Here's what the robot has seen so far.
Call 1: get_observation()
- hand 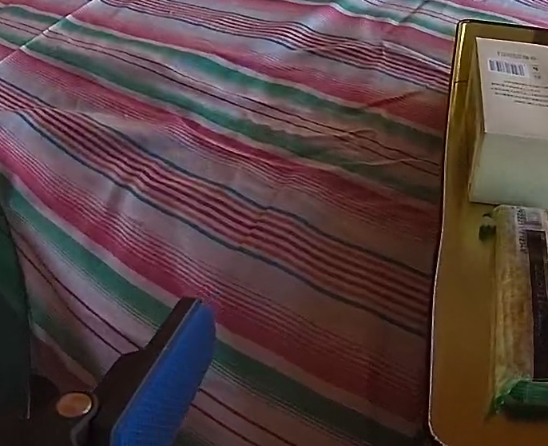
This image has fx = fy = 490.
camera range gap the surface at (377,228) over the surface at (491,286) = 1.3 inches
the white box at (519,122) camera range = 8.6 inches
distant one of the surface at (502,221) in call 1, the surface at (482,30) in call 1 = the surface at (482,30) in call 1
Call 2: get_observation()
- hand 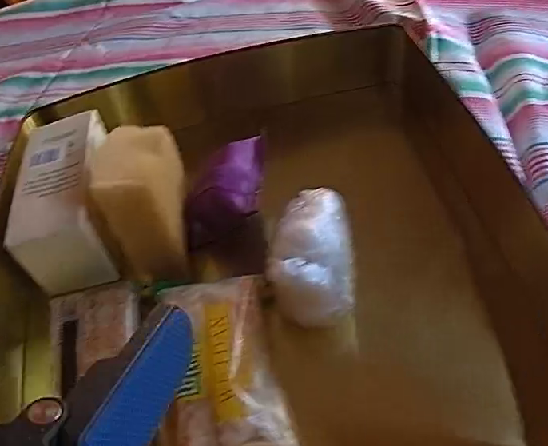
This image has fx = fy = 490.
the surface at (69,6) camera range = 20.1 inches
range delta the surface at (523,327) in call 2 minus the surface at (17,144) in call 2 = -3.0 inches
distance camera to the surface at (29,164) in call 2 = 10.9 inches
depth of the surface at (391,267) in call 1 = 9.4 inches
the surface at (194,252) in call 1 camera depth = 10.1 inches
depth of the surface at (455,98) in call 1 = 9.6 inches
